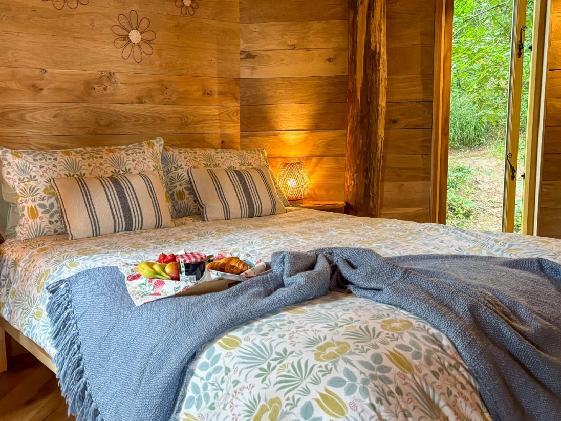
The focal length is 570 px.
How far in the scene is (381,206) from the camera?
391cm

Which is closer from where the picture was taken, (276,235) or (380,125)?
(276,235)

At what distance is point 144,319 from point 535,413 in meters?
0.93

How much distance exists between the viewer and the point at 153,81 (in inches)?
128

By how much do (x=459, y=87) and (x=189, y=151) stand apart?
1987 millimetres

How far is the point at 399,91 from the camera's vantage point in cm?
383

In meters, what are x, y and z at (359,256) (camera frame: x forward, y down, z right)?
(1.71, 0.14, 0.23)

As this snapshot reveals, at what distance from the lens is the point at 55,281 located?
6.17 feet

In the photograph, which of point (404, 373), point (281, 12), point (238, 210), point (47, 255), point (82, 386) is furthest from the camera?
point (281, 12)

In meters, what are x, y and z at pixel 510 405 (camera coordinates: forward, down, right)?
(1.23, 0.41, 0.48)

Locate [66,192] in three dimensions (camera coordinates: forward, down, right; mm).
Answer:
(2417, -80, -936)

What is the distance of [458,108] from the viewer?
4.01 m

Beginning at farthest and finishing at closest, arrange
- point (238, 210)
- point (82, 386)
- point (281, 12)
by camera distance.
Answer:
point (281, 12) > point (238, 210) > point (82, 386)

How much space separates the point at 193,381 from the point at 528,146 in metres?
3.49

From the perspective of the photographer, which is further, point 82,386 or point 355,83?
point 355,83

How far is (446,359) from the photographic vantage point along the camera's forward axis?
1.22 metres

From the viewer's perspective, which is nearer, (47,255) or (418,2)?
(47,255)

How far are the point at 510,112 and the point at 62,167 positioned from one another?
9.91ft

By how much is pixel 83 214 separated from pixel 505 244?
1709 millimetres

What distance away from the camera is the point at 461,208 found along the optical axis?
13.6 ft

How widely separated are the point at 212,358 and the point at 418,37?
3119 mm

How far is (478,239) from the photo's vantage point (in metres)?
2.26

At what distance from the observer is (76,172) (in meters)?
2.57
